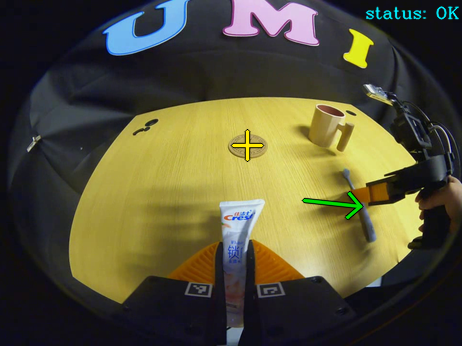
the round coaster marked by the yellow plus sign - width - 9.3cm.
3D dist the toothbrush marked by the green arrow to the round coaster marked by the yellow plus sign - 29.3cm.
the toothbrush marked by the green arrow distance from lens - 22.7cm.
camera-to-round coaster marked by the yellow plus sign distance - 35.5cm.
